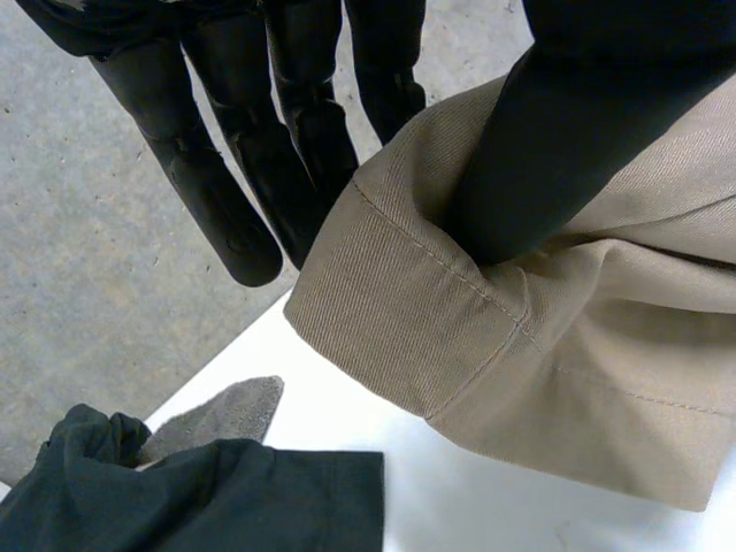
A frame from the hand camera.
Depth-wise, of the grey cloth at (220, 415) and the spot at pixel (79, 251), the nearer is the grey cloth at (220, 415).
Of the pair the spot at pixel (162, 323) and the spot at pixel (366, 536), the one farther out is the spot at pixel (162, 323).
From the lens, the spot at pixel (22, 53) is about 19.1 in away.
As the crow flies, the spot at pixel (162, 323) to the grey cloth at (220, 415) is 10.0 in.
The straight-line distance between the spot at pixel (79, 251) and the spot at pixel (22, 53) is 8.6 in.
